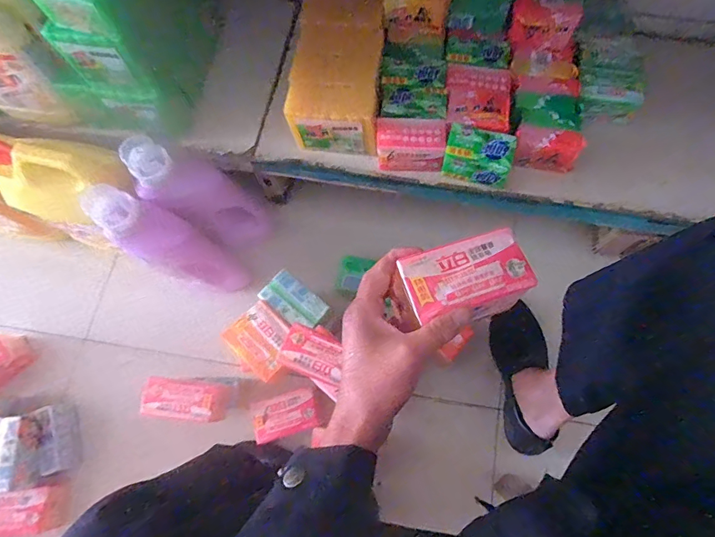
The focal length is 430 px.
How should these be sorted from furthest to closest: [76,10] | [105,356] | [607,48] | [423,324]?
[105,356], [607,48], [76,10], [423,324]

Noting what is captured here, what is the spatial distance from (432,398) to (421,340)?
1.663ft

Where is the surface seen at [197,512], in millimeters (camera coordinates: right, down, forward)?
(-124, 193, 352)

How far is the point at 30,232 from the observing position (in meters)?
0.884

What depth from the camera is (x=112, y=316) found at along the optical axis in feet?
2.939

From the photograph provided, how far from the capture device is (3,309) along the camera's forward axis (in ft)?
2.891

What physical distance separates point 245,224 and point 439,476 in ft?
1.820

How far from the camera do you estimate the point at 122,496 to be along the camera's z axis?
1.123 feet

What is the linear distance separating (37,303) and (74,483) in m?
0.343

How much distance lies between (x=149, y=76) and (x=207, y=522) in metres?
0.625

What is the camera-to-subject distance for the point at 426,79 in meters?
0.695

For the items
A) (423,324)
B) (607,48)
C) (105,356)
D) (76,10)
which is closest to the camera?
(423,324)

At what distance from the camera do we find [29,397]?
828 mm

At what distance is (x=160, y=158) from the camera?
65.8cm

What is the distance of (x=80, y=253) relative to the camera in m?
0.909

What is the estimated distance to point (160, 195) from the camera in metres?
0.681

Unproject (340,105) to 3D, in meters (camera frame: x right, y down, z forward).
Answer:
(-0.024, -0.250, 0.666)

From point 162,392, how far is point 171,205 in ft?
0.957

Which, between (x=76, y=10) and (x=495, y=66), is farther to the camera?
(x=495, y=66)

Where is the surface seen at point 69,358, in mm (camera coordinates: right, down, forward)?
(-542, 171, 866)

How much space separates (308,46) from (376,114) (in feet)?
0.477

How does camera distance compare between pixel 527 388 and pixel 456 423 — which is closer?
pixel 527 388

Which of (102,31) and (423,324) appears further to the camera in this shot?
(102,31)
